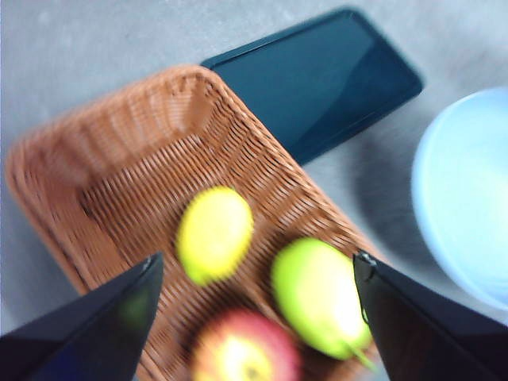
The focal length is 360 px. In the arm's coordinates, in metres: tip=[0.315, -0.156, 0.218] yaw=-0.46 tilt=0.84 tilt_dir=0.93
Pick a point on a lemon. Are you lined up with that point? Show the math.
Lemon: at (215, 233)
Spot straight below the gripper: (223, 316)
Error right in the picture ≈ -0.009 m
Error up in the picture ≈ 0.063 m
Picture right, in the arm's axes = (cos(yaw), sin(yaw)) = (cos(-0.46), sin(-0.46)) = (0.896, -0.444)
Picture up, in the arm's axes = (-sin(yaw), cos(yaw)) = (0.444, 0.896)
Move = error right × picture right + error up × picture up = -0.009 × (0.896, -0.444) + 0.063 × (0.444, 0.896) = (0.020, 0.060) m
Goal = tip + move = (0.315, -0.156) + (0.020, 0.060) = (0.335, -0.096) m
Distance to move = √(0.020² + 0.060²) = 0.063 m
Lined up (within 0.02 m)? 0.063 ≥ 0.02, so no
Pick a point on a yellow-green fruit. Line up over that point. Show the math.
Yellow-green fruit: at (321, 298)
Spot straight below the gripper: (223, 316)
Error right in the picture ≈ 0.070 m
Error up in the picture ≈ 0.012 m
Picture right, in the arm's axes = (cos(yaw), sin(yaw)) = (cos(-0.46), sin(-0.46)) = (0.896, -0.444)
Picture up, in the arm's axes = (-sin(yaw), cos(yaw)) = (0.444, 0.896)
Move = error right × picture right + error up × picture up = 0.070 × (0.896, -0.444) + 0.012 × (0.444, 0.896) = (0.068, -0.020) m
Goal = tip + move = (0.315, -0.156) + (0.068, -0.020) = (0.383, -0.176) m
Distance to move = √(0.068² + (-0.020)²) = 0.071 m
Lined up already (within 0.02 m)? 0.071 ≥ 0.02, so no
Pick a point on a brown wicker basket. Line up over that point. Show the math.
Brown wicker basket: at (120, 143)
Spot straight below the gripper: (223, 316)
Error right in the picture ≈ -0.099 m
Error up in the picture ≈ 0.157 m
Picture right, in the arm's axes = (cos(yaw), sin(yaw)) = (cos(-0.46), sin(-0.46)) = (0.896, -0.444)
Picture up, in the arm's axes = (-sin(yaw), cos(yaw)) = (0.444, 0.896)
Move = error right × picture right + error up × picture up = -0.099 × (0.896, -0.444) + 0.157 × (0.444, 0.896) = (-0.019, 0.185) m
Goal = tip + move = (0.315, -0.156) + (-0.019, 0.185) = (0.296, 0.029) m
Distance to move = √((-0.019)² + 0.185²) = 0.186 m
Lined up already (within 0.02 m)? 0.186 ≥ 0.02, so no
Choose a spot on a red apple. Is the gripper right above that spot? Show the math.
Red apple: at (242, 352)
Spot straight below the gripper: (223, 316)
Error right in the picture ≈ 0.013 m
Error up in the picture ≈ -0.024 m
Picture right, in the arm's axes = (cos(yaw), sin(yaw)) = (cos(-0.46), sin(-0.46)) = (0.896, -0.444)
Picture up, in the arm's axes = (-sin(yaw), cos(yaw)) = (0.444, 0.896)
Move = error right × picture right + error up × picture up = 0.013 × (0.896, -0.444) + (-0.024) × (0.444, 0.896) = (0.001, -0.027) m
Goal = tip + move = (0.315, -0.156) + (0.001, -0.027) = (0.316, -0.183) m
Distance to move = √(0.001² + (-0.027)²) = 0.027 m
Lined up (within 0.02 m)? 0.027 ≥ 0.02, so no
